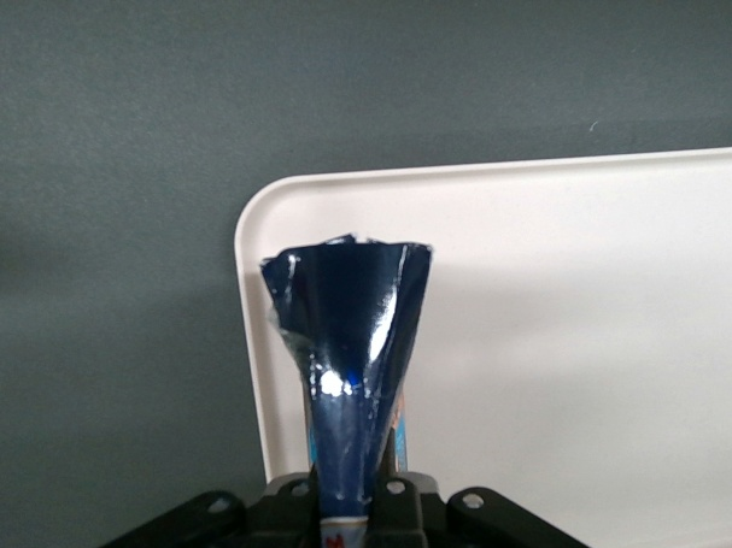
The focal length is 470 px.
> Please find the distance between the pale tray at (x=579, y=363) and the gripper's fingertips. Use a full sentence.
Right now, the pale tray at (x=579, y=363) is 15.6 cm from the gripper tips.
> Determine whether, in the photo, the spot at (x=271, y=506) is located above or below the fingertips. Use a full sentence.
In the photo, the spot at (x=271, y=506) is below the fingertips.
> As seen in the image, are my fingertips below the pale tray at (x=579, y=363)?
Yes.
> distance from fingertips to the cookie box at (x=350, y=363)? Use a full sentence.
The Euclidean distance from the gripper fingertips to the cookie box at (x=350, y=363) is 5.9 cm.
